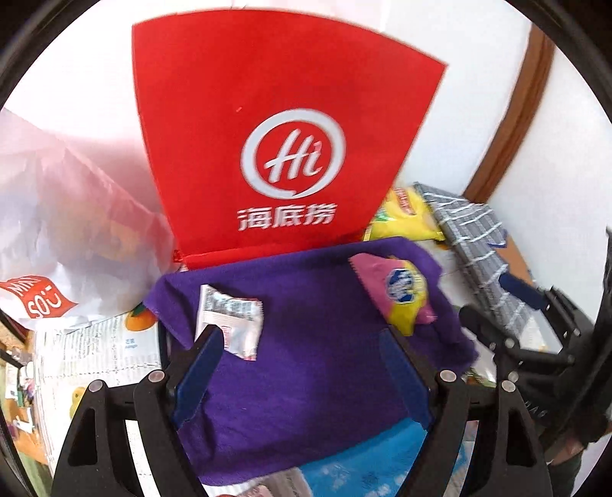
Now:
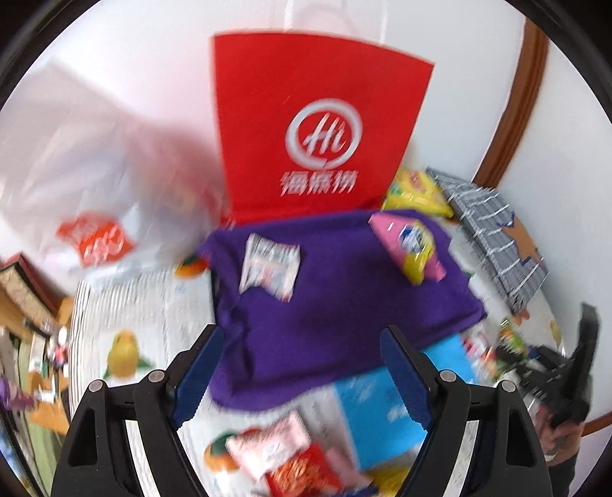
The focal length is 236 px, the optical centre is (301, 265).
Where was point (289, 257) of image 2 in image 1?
[251, 309]
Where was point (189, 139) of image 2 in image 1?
[136, 158]
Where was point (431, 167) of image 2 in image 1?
[420, 182]
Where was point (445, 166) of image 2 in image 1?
[434, 180]
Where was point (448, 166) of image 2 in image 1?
[438, 180]
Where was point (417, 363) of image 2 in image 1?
on the gripper
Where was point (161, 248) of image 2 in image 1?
[102, 303]
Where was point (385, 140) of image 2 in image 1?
[375, 161]
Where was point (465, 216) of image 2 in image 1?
[458, 243]
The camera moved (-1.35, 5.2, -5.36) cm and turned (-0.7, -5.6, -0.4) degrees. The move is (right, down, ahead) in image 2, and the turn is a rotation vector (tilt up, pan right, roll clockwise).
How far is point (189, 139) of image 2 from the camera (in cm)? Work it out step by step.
In image 1: (136, 158)
Lens distortion: too large to triangulate
Depth ~ 28.2 cm
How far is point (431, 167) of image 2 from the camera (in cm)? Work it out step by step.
In image 1: (420, 182)
Lens distortion: too large to triangulate
Depth ~ 45.8 cm
